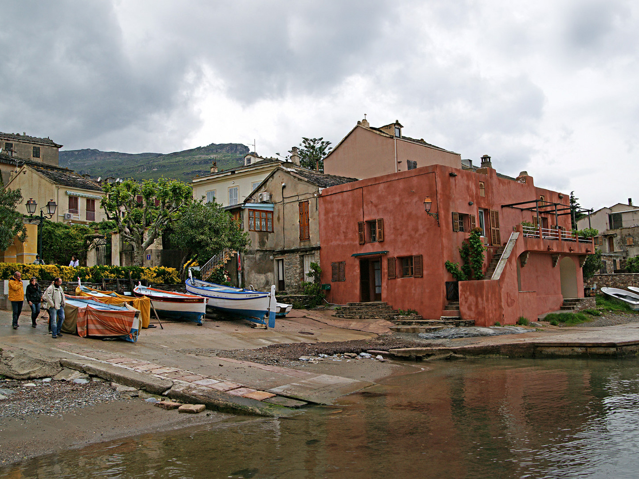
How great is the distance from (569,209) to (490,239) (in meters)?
8.31

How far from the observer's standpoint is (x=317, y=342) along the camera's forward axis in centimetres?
1799

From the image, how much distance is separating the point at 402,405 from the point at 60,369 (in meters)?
6.90

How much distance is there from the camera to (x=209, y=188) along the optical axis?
46240mm

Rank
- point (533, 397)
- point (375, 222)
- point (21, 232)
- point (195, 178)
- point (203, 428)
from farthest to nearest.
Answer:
point (195, 178) > point (375, 222) > point (21, 232) > point (533, 397) > point (203, 428)

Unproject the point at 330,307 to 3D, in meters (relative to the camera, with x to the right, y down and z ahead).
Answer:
(0.60, 3.57, 27.07)

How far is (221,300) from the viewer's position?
69.5ft

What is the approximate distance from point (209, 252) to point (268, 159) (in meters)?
19.6

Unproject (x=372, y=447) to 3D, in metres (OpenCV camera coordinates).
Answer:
(0.73, 2.87, 7.08)

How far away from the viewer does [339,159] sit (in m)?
38.2

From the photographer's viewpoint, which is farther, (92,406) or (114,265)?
(114,265)

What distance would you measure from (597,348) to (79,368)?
14.5 metres

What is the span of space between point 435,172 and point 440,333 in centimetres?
782

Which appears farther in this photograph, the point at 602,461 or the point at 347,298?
the point at 347,298

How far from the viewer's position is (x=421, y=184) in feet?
79.8

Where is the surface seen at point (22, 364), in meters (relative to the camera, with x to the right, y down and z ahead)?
(-5.97, 2.52, 10.38)

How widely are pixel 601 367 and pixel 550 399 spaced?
4.95 meters

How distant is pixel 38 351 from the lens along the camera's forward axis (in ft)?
38.6

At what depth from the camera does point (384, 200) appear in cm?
2597

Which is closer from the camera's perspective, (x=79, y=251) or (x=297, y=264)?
(x=297, y=264)

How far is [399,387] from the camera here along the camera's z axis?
37.3 ft

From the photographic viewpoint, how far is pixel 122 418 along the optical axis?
8340mm

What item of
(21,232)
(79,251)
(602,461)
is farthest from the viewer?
(79,251)
